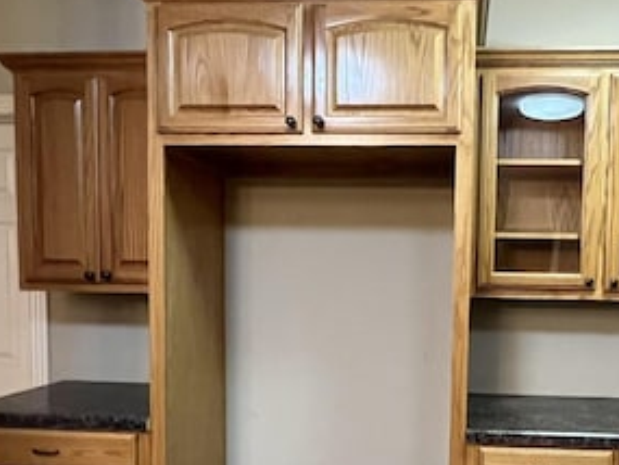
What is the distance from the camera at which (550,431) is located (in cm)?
196

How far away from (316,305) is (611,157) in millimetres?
1239

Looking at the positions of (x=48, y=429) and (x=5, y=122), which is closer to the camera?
(x=48, y=429)

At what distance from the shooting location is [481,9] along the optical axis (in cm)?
215

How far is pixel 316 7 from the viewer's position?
2.18 metres

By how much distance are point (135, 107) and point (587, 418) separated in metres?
1.86

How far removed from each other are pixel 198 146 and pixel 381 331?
38.9 inches

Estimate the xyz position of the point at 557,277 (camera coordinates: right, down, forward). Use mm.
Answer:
(827, 147, 2210)

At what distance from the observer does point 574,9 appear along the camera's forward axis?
8.48 ft

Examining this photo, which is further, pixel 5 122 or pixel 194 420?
pixel 5 122

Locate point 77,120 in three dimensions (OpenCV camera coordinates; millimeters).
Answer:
(-777, -368, 2624)

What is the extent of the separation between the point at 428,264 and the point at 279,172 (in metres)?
0.68

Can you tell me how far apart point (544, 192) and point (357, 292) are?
32.2 inches

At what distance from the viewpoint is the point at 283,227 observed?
2799 millimetres

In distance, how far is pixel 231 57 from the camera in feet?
7.34

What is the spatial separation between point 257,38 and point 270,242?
0.85 m

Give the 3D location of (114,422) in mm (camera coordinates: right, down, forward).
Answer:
(-608, 614, 2275)

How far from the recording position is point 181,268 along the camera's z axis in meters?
2.42

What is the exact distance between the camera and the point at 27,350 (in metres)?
3.01

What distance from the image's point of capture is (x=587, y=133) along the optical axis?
2209mm
